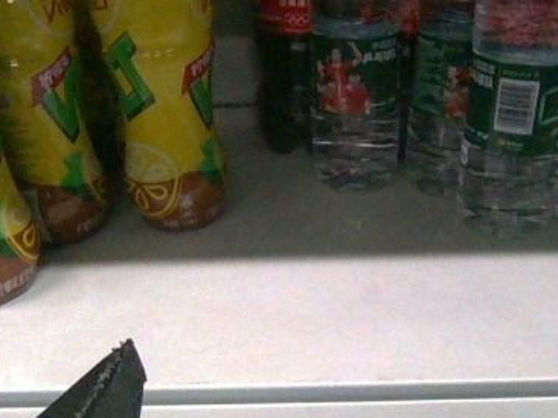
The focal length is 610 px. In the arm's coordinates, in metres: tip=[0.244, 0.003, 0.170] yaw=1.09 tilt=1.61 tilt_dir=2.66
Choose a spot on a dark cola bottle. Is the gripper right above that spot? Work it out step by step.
Dark cola bottle: at (279, 23)
Spot straight below the gripper: below the picture
Offset right in the picture ~ -0.050 m
Offset up in the picture ~ 0.398 m
Picture right, in the arm's axes = (cos(yaw), sin(yaw)) = (cos(1.09), sin(1.09)) = (0.462, 0.887)
Picture up, in the arm's axes = (-sin(yaw), cos(yaw)) = (-0.887, 0.462)
Move = offset right * picture right + offset up * picture up = -0.050 * (0.462, 0.887) + 0.398 * (-0.887, 0.462) = (-0.376, 0.140) m
New position = tip + move = (0.244, 0.003) + (-0.376, 0.140) = (-0.132, 0.143) m
Distance to move = sqrt((-0.376)**2 + 0.140**2) = 0.401 m
Lined up (within 0.02 m)? 0.401 >= 0.02, so no
